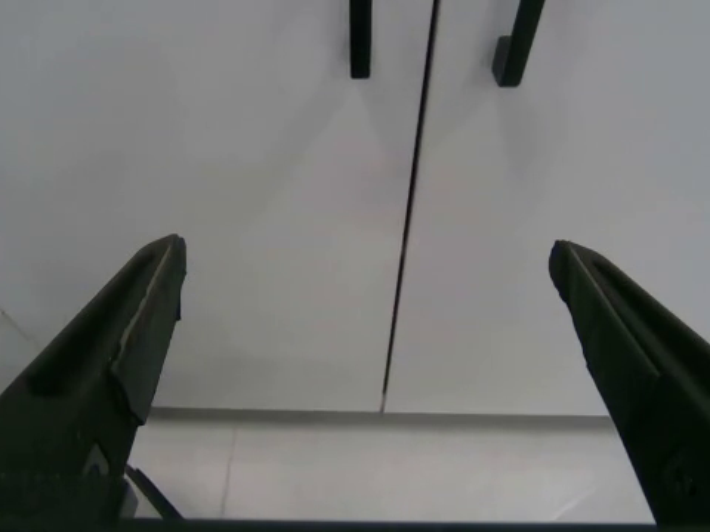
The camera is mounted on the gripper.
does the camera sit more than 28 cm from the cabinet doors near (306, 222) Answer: yes
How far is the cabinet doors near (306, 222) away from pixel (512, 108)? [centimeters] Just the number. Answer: 16
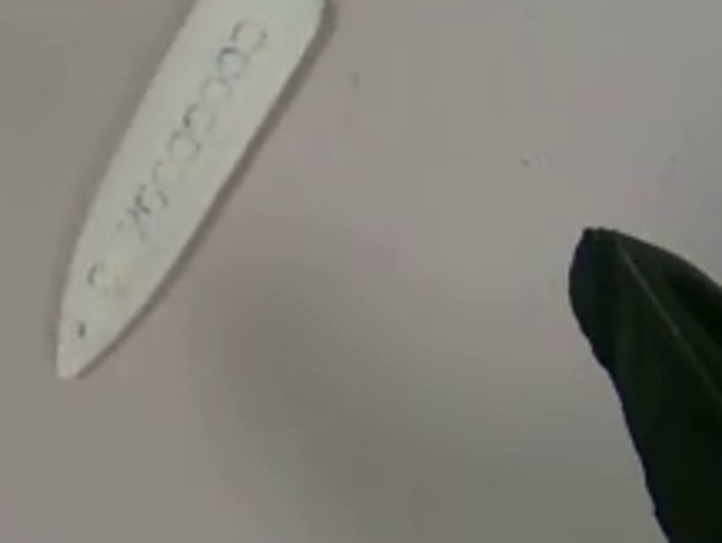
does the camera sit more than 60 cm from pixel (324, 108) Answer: no
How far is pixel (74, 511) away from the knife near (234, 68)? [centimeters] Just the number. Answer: 11
